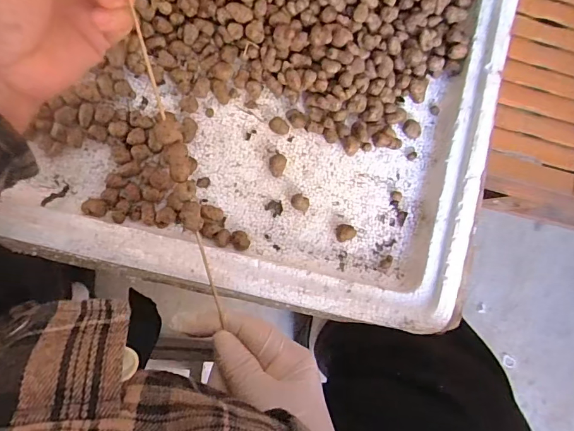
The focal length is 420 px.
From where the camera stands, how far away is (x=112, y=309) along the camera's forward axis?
0.604ft

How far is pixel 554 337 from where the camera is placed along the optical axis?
828mm

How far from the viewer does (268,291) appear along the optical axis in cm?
33.9

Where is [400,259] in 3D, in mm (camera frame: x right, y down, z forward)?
(102, 40, 381)

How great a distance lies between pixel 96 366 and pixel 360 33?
0.328 meters

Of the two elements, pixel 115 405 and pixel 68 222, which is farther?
pixel 68 222

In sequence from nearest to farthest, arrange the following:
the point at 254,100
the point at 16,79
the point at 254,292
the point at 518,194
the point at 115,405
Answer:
the point at 115,405 < the point at 16,79 < the point at 254,292 < the point at 254,100 < the point at 518,194

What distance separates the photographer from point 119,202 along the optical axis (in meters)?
0.359

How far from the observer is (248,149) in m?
0.374

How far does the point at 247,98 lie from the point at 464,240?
0.222 m

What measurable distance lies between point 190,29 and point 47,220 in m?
0.193

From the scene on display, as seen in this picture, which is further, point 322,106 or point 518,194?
point 518,194

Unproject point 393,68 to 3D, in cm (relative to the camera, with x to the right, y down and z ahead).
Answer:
(9.6, -13.2, 37.3)

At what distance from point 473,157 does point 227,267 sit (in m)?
0.225

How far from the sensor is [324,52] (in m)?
0.359

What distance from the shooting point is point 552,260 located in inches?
31.39

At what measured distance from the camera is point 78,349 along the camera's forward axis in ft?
0.550

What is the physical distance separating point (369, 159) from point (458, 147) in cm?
7.7

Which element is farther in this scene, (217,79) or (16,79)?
(217,79)

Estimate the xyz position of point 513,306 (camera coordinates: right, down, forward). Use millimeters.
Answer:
(434, 174, 802)

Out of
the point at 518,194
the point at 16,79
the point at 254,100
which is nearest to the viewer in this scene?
the point at 16,79

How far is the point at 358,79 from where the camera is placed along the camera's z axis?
0.367m

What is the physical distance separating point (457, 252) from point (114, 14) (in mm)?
300
